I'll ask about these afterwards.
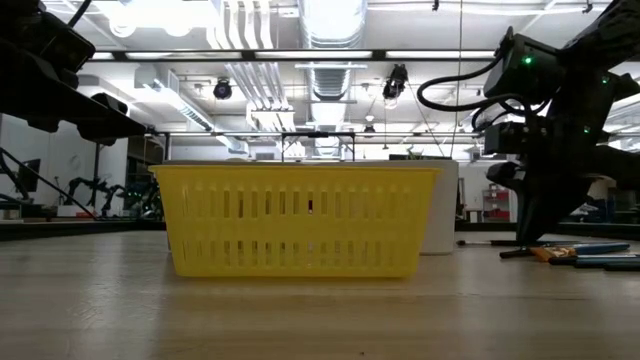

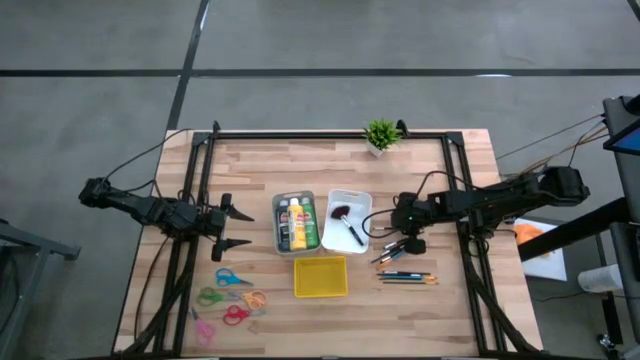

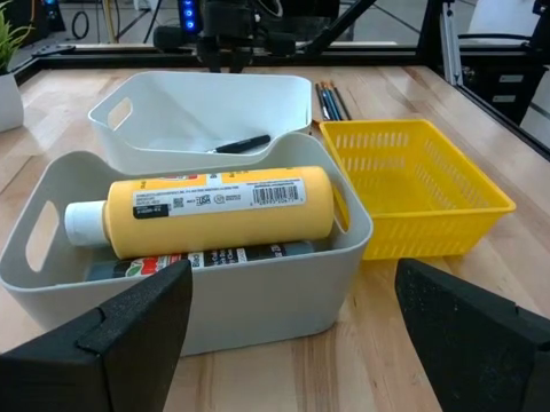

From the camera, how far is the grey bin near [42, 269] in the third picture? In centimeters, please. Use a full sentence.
The camera depth at the grey bin near [42, 269] in the third picture is 20.8 cm.
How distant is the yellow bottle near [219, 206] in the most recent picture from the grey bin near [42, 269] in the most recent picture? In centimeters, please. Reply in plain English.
Straight-line distance, the grey bin near [42, 269] in the most recent picture to the yellow bottle near [219, 206] in the most recent picture: 10.8 cm.
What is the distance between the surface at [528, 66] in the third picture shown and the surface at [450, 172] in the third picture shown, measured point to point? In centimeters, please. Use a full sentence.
The 3D distance between the surface at [528, 66] in the third picture shown and the surface at [450, 172] in the third picture shown comes to 58.0 cm.
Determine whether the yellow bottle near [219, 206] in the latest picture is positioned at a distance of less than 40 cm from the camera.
yes
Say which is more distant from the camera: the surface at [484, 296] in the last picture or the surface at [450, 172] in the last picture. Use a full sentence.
When the surface at [484, 296] in the last picture and the surface at [450, 172] in the last picture are compared by camera distance, the farther is the surface at [450, 172] in the last picture.
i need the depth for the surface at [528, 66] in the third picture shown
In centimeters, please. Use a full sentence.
The camera sees the surface at [528, 66] in the third picture shown at a depth of 73.9 cm.
